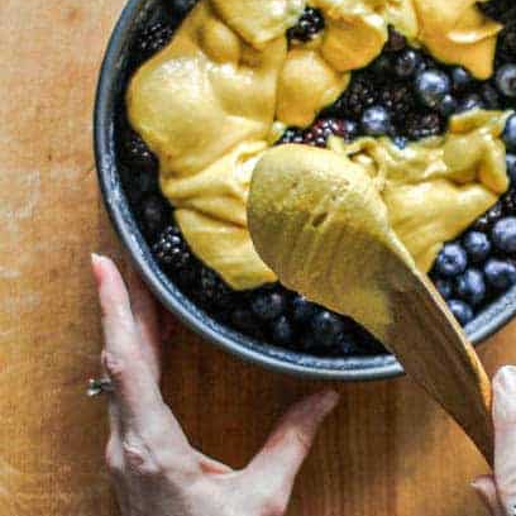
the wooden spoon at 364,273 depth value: 88.8cm.
